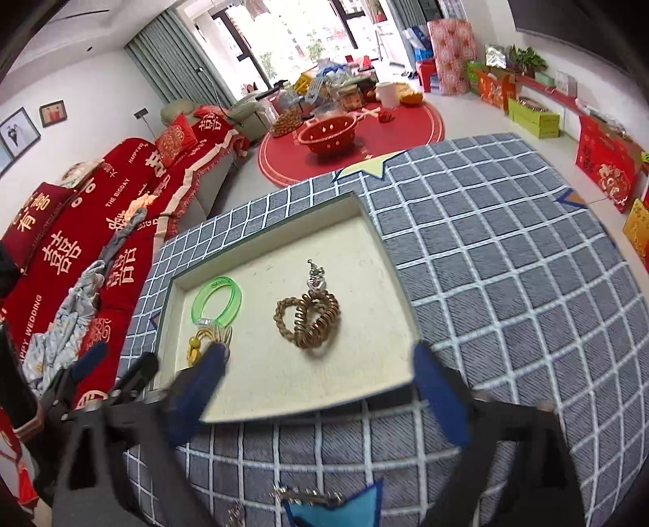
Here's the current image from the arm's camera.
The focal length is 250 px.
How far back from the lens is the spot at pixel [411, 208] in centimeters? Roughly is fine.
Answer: Roughly 27 centimetres
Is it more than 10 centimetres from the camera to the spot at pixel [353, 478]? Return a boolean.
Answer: True
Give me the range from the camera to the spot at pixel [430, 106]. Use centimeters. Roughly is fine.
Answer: Roughly 65 centimetres
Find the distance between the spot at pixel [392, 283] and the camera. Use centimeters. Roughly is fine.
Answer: Roughly 22 centimetres
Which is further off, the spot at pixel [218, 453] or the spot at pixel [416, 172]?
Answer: The spot at pixel [416, 172]
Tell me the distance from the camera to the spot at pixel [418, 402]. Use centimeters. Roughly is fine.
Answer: Roughly 16 centimetres
